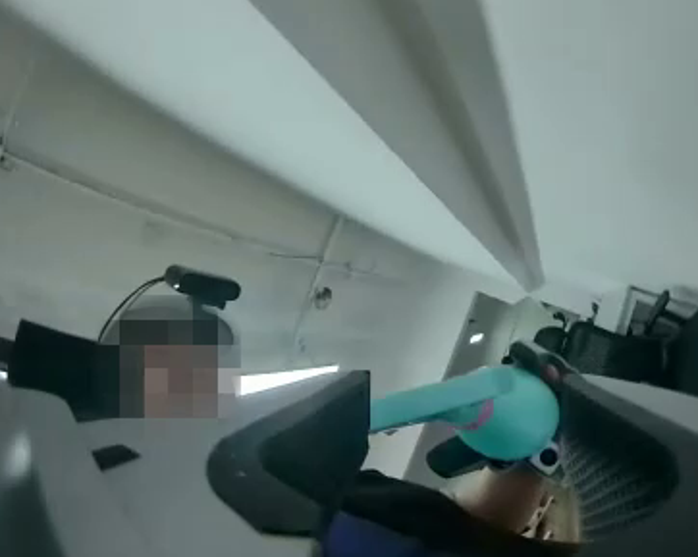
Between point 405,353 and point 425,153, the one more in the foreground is point 425,153.
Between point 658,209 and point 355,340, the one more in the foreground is point 658,209.
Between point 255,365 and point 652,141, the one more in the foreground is point 652,141.
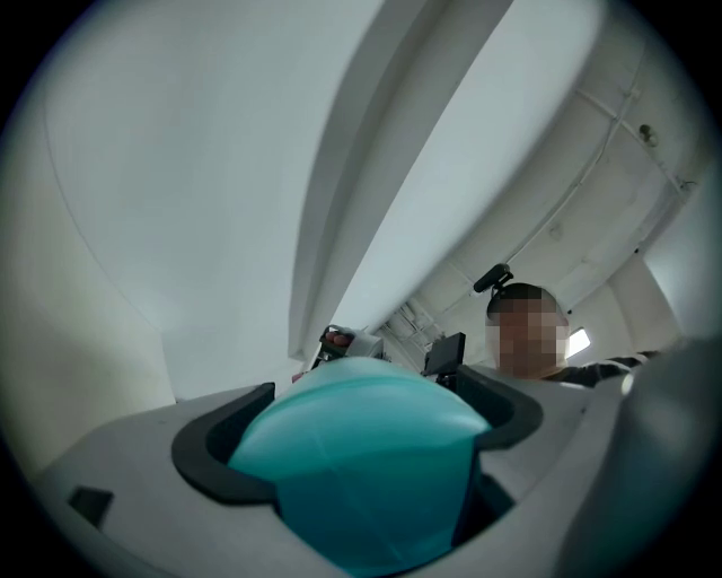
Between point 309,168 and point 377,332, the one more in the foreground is point 309,168.
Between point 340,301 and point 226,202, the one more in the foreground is point 226,202.
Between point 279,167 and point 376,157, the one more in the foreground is point 279,167.
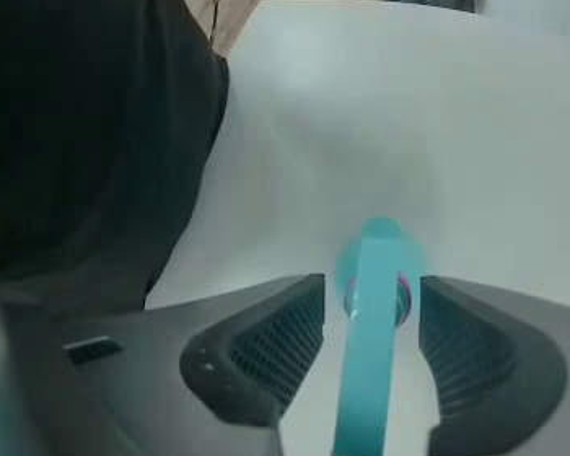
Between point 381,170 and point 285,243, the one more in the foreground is point 381,170.
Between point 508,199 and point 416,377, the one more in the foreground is point 508,199.
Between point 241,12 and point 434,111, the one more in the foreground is point 434,111.
